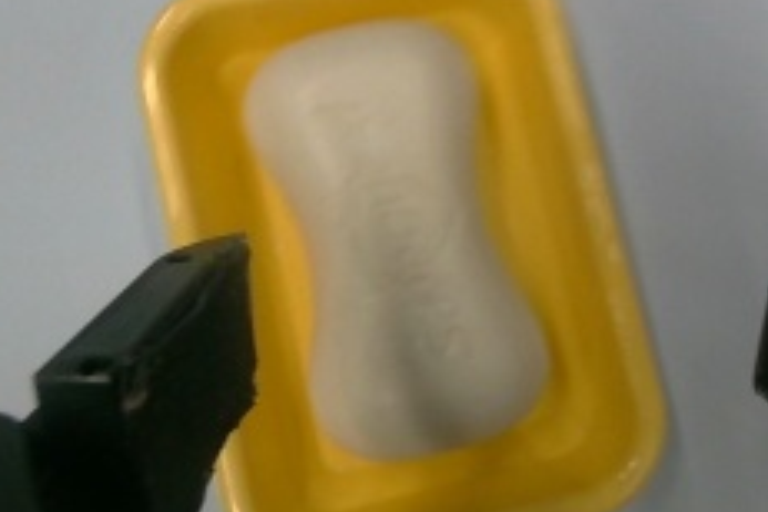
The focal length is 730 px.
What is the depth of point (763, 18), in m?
0.20
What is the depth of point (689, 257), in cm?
19.0
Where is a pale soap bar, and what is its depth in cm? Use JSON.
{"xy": [403, 241], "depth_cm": 14.3}
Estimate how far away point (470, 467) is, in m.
0.16
